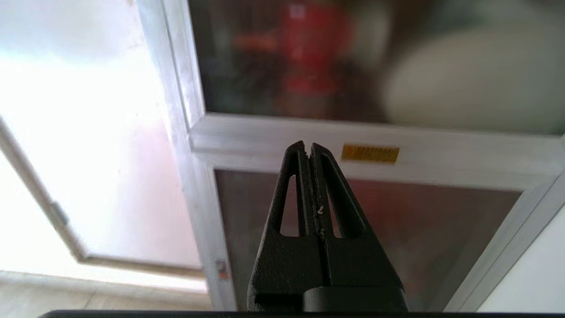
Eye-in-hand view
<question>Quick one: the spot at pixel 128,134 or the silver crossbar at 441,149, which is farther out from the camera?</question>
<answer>the spot at pixel 128,134</answer>
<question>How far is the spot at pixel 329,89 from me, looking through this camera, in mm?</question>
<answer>415 mm</answer>
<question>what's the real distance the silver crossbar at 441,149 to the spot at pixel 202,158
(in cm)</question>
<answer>39.0 cm</answer>
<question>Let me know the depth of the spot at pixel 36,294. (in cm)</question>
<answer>118.9 cm</answer>
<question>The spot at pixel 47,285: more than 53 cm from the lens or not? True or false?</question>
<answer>true</answer>
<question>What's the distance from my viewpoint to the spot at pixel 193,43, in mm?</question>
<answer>394 mm</answer>
